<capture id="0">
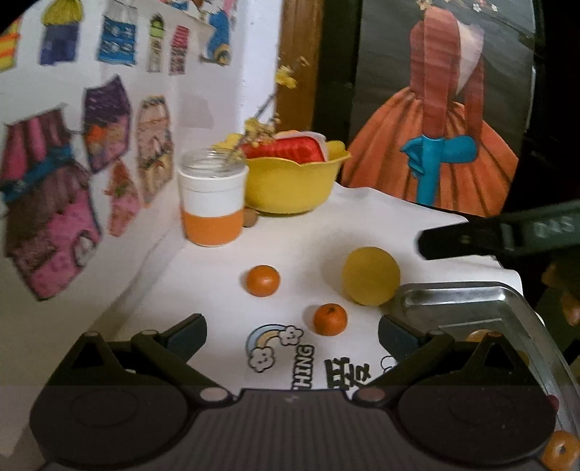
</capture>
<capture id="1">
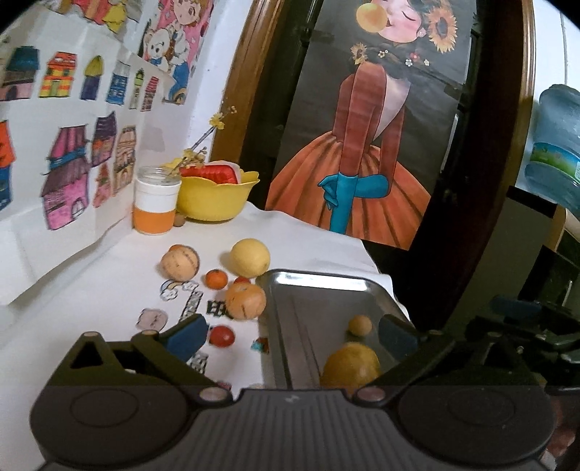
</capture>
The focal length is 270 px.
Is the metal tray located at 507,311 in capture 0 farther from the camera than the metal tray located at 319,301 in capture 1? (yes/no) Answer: no
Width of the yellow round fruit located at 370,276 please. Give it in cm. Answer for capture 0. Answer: 5.8 centimeters
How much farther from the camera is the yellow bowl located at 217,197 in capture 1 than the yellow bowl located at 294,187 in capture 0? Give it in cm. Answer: 12.6 centimeters
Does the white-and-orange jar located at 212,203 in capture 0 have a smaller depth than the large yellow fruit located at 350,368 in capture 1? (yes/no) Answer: no
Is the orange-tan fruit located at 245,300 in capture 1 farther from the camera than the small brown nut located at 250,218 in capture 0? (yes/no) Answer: no
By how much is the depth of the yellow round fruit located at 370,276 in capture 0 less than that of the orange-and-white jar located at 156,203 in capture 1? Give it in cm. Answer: 15.6 centimeters
